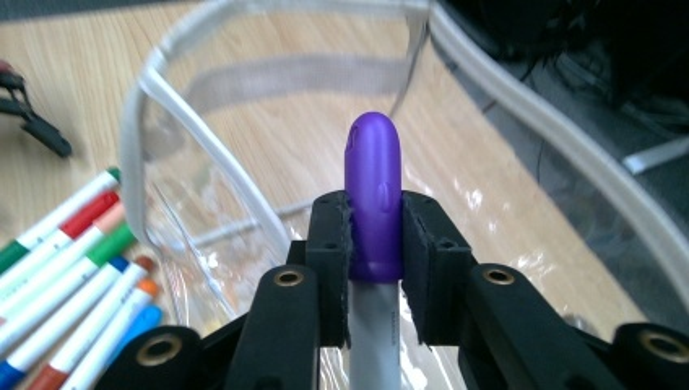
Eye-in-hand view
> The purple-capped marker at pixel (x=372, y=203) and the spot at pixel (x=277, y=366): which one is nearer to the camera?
The spot at pixel (x=277, y=366)
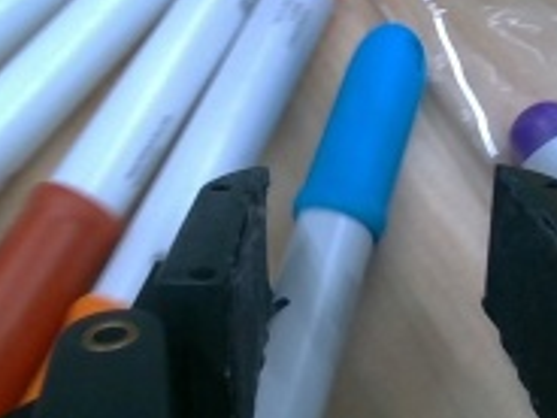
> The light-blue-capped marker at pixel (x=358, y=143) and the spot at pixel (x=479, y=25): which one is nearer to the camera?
The light-blue-capped marker at pixel (x=358, y=143)
